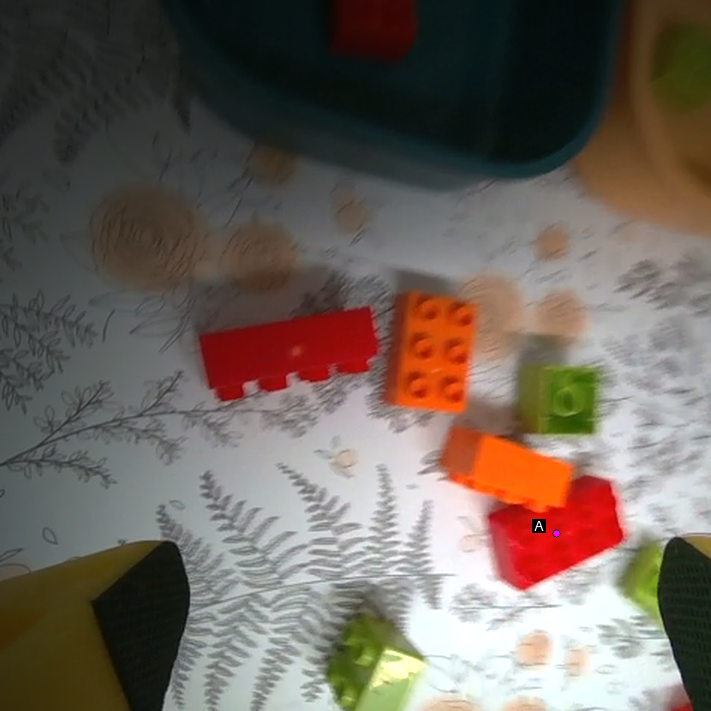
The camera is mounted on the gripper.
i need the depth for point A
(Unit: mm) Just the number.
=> 264
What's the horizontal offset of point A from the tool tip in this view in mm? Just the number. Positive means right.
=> +64
